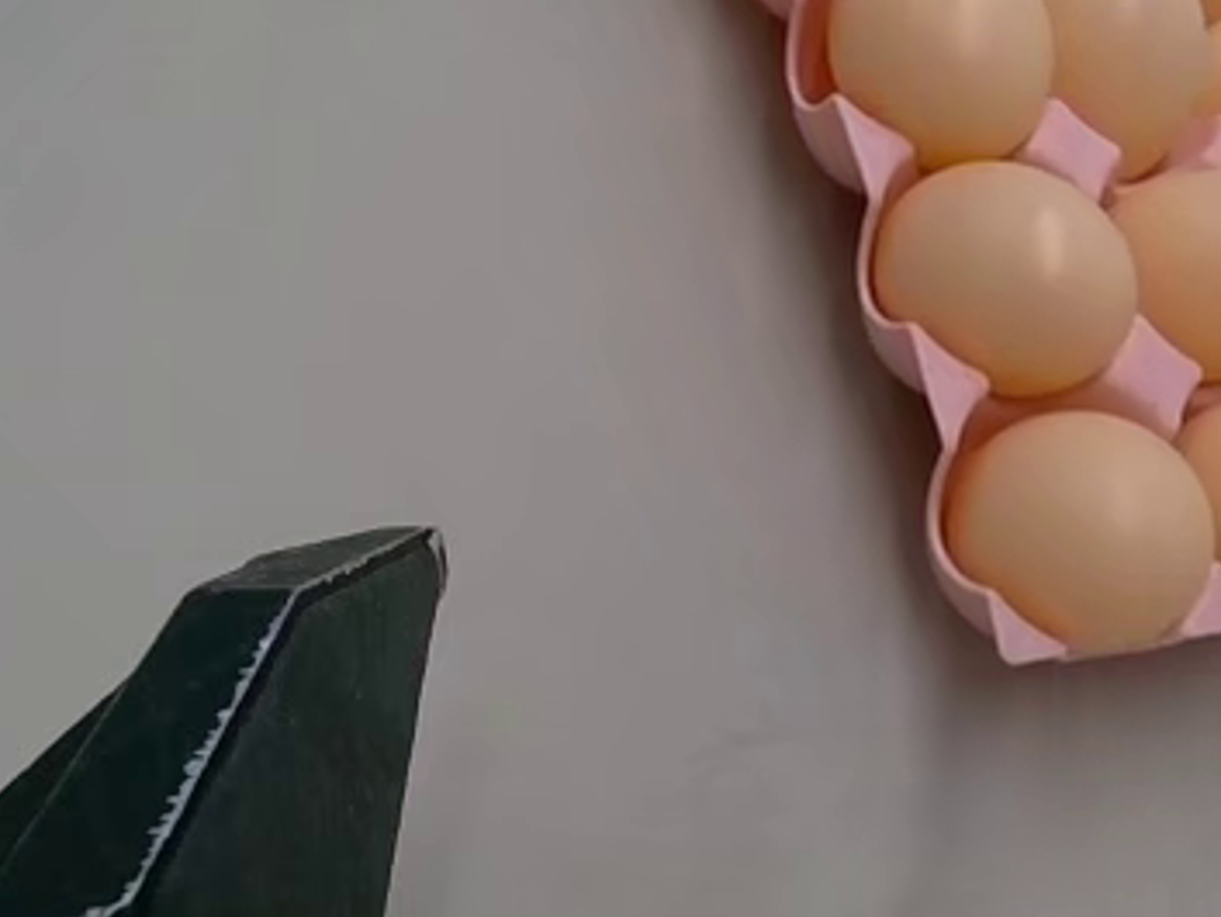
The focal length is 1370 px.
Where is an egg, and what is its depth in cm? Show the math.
Position in the image: (1080, 520)
Edges: (982, 446), (1191, 600)
Span in pixels = √((1191 - 982)² + (600 - 446)²) = 260 px
Real span ≈ 4.0 cm
Depth = focal length · real span / span in pixels = 1370 · 4.0 / 260 = 21.1 cm
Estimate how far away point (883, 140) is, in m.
0.23
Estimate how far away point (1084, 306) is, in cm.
22.2
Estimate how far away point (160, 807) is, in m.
0.06
